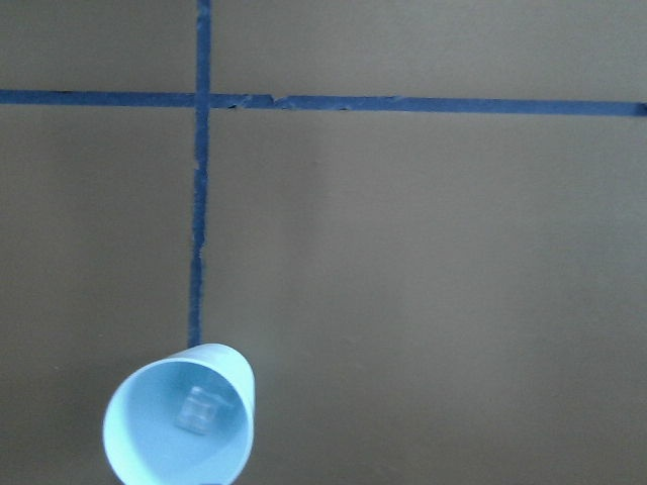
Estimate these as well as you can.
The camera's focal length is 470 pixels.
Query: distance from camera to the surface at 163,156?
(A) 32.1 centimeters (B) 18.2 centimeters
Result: (A)
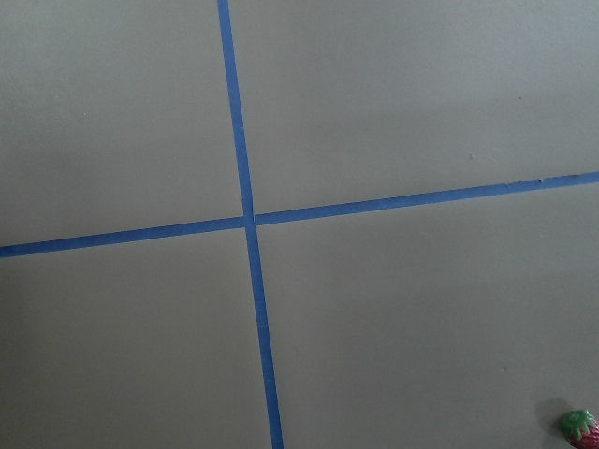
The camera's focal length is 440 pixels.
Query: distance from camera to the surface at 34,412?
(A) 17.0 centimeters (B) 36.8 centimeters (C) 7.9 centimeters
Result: (B)
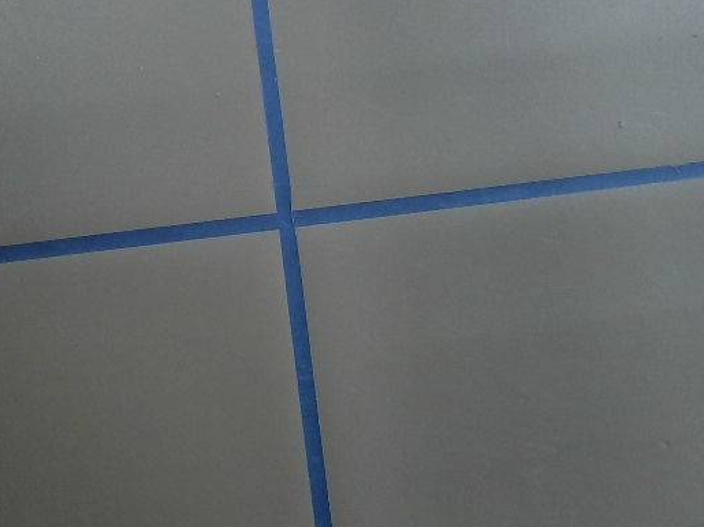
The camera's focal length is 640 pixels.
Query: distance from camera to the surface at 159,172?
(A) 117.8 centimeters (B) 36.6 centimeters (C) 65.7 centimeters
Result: (B)
